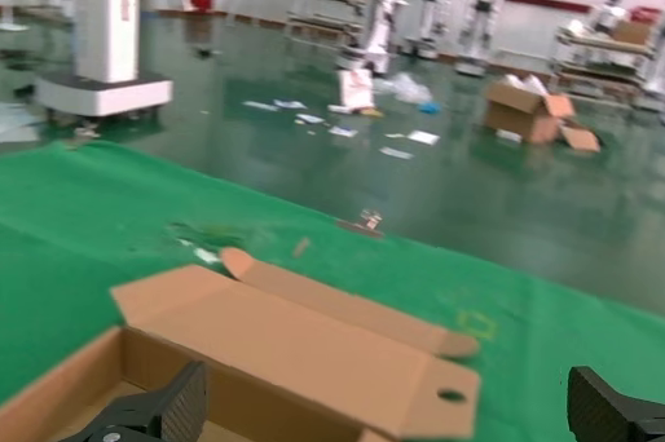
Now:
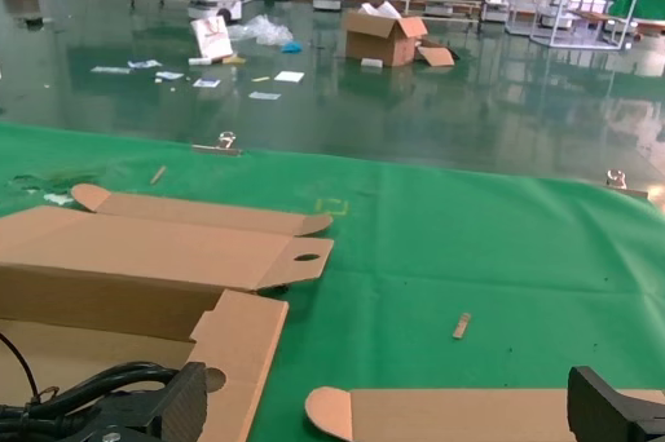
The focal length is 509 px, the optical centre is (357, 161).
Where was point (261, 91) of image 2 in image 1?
[394, 147]
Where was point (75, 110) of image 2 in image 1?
[222, 138]
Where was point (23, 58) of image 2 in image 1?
[190, 84]
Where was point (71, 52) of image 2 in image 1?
[229, 84]
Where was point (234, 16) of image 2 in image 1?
[379, 69]
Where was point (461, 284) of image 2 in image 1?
out of view
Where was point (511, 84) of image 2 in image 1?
[658, 180]
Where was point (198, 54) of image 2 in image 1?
[338, 102]
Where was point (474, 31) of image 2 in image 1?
[623, 116]
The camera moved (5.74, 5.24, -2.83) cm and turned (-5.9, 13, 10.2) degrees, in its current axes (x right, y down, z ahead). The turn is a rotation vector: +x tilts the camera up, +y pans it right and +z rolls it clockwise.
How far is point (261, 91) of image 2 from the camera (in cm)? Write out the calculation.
In image 1: (394, 147)
Lens distortion: small
With the camera's turn undone = (394, 147) rotated by (5.9, -13, -10.2) degrees = (270, 98)
Shift in x = 270 - 261 = 9 px, too small to triangulate
Depth ≈ 339.3 cm
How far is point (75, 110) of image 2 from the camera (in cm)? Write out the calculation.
In image 1: (222, 138)
Lens distortion: small
With the camera's turn undone = (222, 138) rotated by (5.9, -13, -10.2) degrees = (80, 118)
Shift in y = 118 - 110 = 8 px, too small to triangulate
Depth ≈ 284.7 cm
